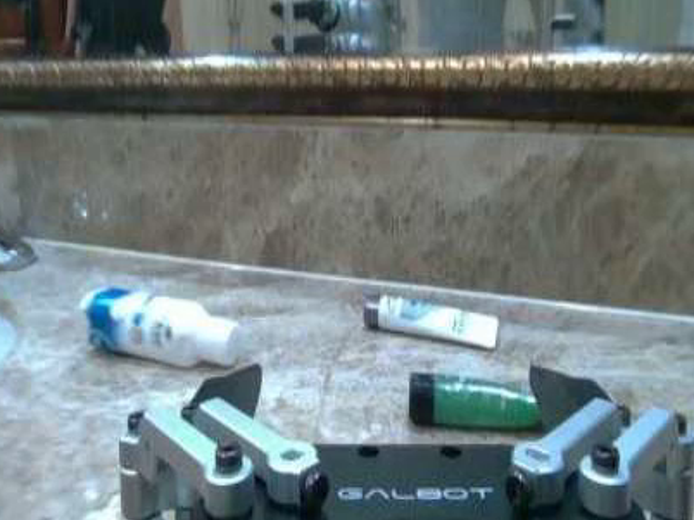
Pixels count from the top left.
Give me a length estimate for the blue-and-white tube at <161, 327>. (in cm) Return JSON.
Answer:
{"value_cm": 13.7}
The wrapper at <432, 320> and the blue-and-white tube at <161, 327>: distance (cm)? Return JSON.
Answer:
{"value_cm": 22.2}
Tell me the distance from the camera to the blue-and-white tube at <161, 327>. (in cm) Return JSON.
Answer:
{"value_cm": 45.4}
